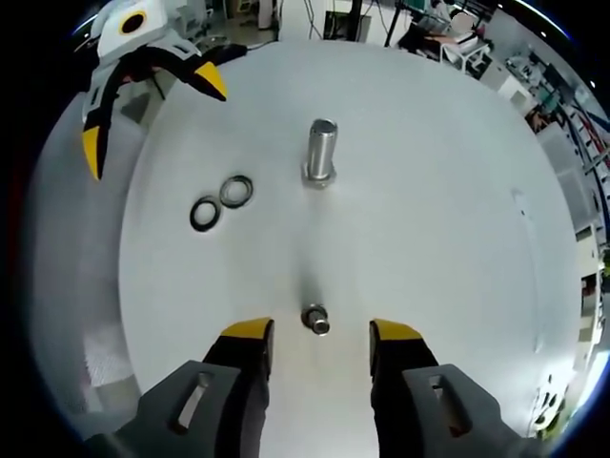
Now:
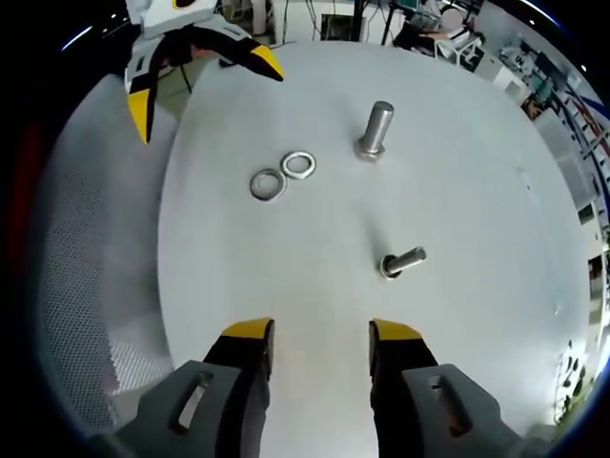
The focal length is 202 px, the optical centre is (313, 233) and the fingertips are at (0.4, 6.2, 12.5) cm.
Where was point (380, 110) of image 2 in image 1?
[318, 132]
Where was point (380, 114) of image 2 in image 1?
[319, 136]
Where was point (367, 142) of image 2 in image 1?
[312, 167]
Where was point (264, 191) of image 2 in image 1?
[202, 221]
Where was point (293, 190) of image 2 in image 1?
[230, 220]
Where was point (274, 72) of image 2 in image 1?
[217, 93]
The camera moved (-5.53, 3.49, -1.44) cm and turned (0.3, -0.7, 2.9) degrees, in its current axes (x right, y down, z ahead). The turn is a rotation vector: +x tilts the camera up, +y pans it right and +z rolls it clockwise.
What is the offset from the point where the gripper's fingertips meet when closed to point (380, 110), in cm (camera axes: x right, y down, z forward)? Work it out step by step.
Match in image 1: (318, 132)
Lens distortion: too large to triangulate
Estimated depth ≈ 14.1 cm
Right of the camera ≈ 5.7 cm
Down from the camera ≈ -10.3 cm
From the fingertips = (right, down, depth) - fingertips = (5.7, -10.3, 14.1) - (0.4, 6.2, 12.5) = (5.3, -16.5, 1.6) cm
Is that point where the fingertips would close? no
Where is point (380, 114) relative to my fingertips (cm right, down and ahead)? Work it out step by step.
Match in image 1: (319, 136)
Lens distortion: too large to triangulate
Estimated depth ≈ 14.4 cm
Right of the camera ≈ 5.7 cm
Down from the camera ≈ -10.1 cm
From the fingertips = (right, down, depth) - fingertips = (5.7, -10.1, 14.4) - (0.4, 6.2, 12.5) = (5.3, -16.3, 1.9) cm
Is that point where the fingertips would close? no
